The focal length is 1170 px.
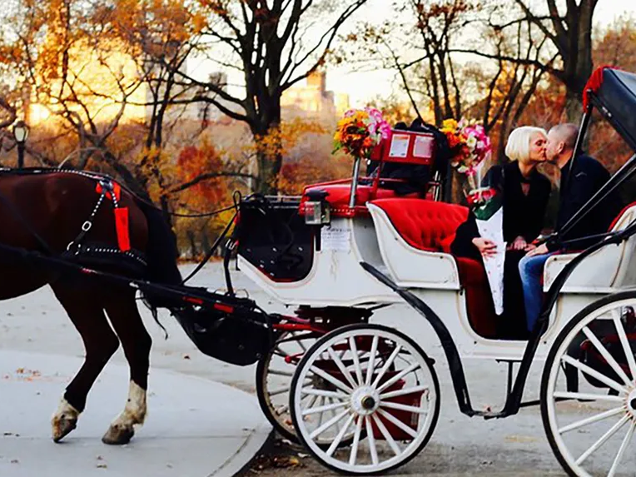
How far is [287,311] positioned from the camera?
1607cm

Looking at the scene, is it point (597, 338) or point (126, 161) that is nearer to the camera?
point (597, 338)

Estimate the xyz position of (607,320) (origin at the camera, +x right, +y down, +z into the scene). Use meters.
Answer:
(1.53, 0.43, 6.20)

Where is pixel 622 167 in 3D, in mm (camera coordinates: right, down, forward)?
(1658, -386, 6389)

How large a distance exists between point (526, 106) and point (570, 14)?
9.76 metres

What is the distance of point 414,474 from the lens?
678cm

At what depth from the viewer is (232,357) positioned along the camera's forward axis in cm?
748

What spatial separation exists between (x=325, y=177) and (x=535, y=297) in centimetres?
3985

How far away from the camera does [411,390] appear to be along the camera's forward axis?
6595 mm

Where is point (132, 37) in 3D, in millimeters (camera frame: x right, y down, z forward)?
(-5112, -5537, 32146)

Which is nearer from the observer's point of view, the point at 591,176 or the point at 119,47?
the point at 591,176

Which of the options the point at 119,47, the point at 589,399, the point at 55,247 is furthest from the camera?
the point at 119,47

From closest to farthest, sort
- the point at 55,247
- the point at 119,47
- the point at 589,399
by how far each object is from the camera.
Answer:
the point at 589,399, the point at 55,247, the point at 119,47

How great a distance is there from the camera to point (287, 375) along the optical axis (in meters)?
7.92

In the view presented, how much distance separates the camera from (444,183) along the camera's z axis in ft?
26.9

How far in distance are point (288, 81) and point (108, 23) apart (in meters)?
5.22

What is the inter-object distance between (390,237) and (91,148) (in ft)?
83.0

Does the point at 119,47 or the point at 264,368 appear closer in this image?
the point at 264,368

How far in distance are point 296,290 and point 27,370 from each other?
4438 mm

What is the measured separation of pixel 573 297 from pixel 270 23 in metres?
26.2

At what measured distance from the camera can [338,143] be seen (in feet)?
24.1

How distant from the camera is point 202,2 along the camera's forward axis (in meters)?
31.8

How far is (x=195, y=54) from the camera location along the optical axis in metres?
33.1
